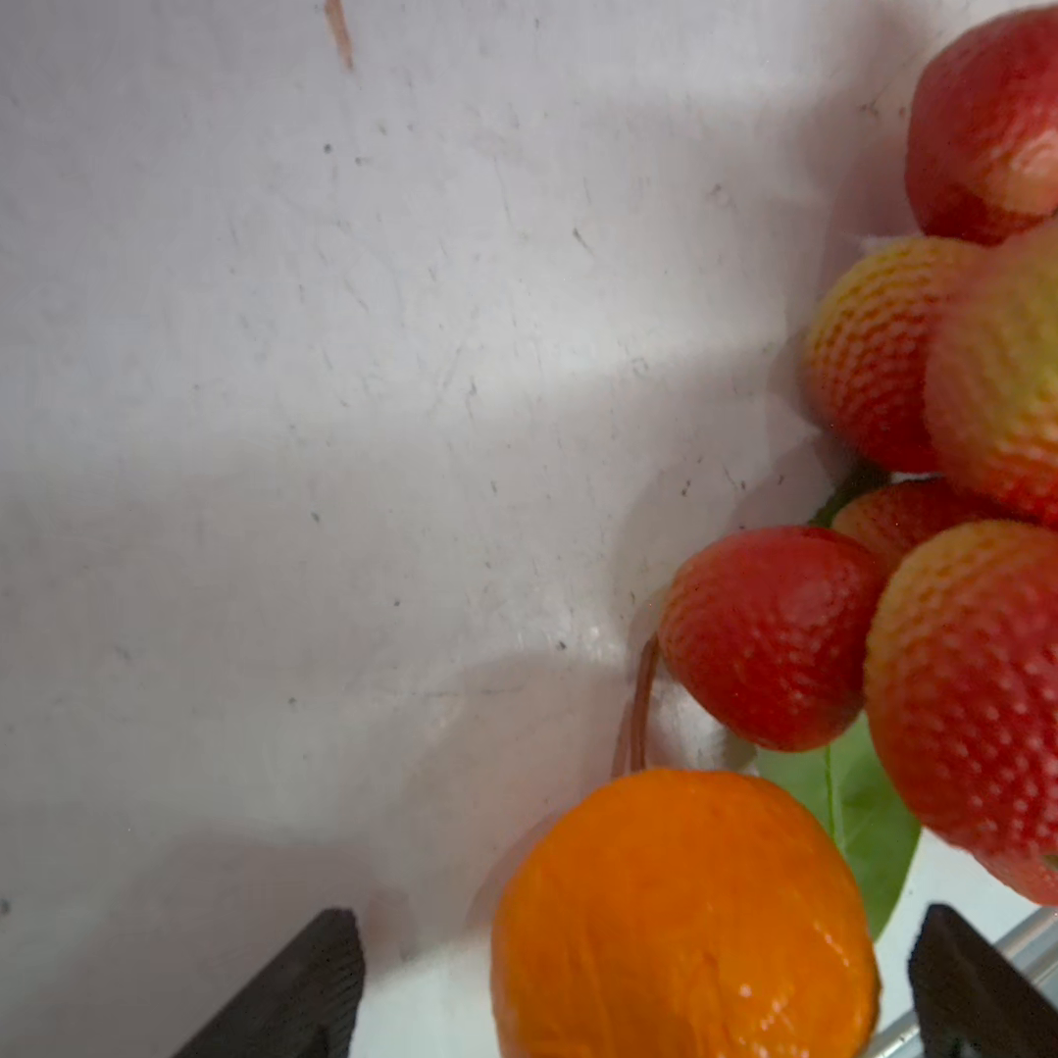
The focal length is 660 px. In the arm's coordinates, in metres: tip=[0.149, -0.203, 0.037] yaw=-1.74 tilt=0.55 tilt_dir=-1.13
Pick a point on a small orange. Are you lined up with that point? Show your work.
Small orange: at (682, 957)
Where the gripper would land: (621, 958)
Offset right in the picture ≈ 0.000 m
Offset up in the picture ≈ 0.010 m
Picture right, in the arm's axes = (cos(yaw), sin(yaw)) = (cos(-1.74), sin(-1.74)) = (-0.168, -0.986)
Picture up, in the arm's axes = (-sin(yaw), cos(yaw)) = (0.986, -0.168)
Move = offset right * picture right + offset up * picture up = 0.000 * (-0.168, -0.986) + 0.010 * (0.986, -0.168) = (0.010, -0.002) m
Target = tip + move = (0.149, -0.203) + (0.010, -0.002) = (0.159, -0.205) m
Length of the move = sqrt(0.010^2 + (-0.002)^2) = 0.010 m
Lined up (within 0.02 m)? 0.010 < 0.02, so yes
